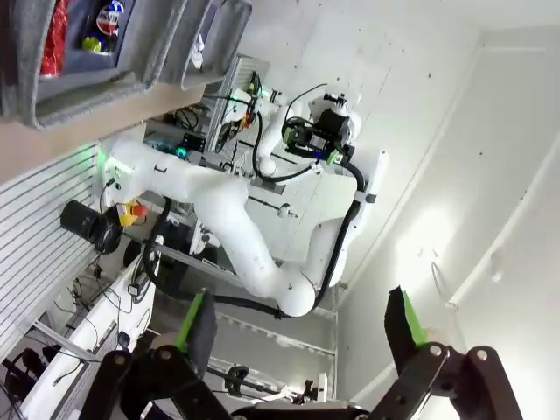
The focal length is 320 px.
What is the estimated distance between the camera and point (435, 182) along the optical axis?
3.072m

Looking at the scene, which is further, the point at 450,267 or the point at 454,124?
the point at 454,124

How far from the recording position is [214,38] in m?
0.740

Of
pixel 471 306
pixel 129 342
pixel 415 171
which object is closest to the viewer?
pixel 129 342

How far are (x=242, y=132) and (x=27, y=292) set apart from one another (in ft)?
6.430

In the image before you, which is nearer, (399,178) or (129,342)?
(129,342)

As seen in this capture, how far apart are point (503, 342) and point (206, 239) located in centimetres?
221.9

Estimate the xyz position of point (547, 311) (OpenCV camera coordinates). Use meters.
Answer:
(1.413, 0.522, 1.218)

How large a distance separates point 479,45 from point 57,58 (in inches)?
150.67

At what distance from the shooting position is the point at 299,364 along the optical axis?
3.148 meters

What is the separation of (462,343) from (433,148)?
2.316m

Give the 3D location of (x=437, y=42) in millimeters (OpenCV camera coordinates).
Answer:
(1662, -1861, 2794)

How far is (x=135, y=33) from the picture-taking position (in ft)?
1.380

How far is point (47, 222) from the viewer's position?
0.595 m

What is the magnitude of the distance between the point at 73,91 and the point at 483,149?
9.344 feet

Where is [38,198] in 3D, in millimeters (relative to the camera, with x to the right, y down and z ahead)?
(-523, -35, 533)

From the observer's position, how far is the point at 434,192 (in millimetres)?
3021

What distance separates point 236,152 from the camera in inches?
95.64

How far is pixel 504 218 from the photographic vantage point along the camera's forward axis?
1824mm

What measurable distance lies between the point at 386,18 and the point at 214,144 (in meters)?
2.378

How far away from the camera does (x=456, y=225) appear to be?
95.33 inches

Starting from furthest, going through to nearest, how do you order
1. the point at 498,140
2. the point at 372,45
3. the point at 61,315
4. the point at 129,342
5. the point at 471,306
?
1. the point at 372,45
2. the point at 498,140
3. the point at 471,306
4. the point at 61,315
5. the point at 129,342

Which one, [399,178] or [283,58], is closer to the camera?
[283,58]
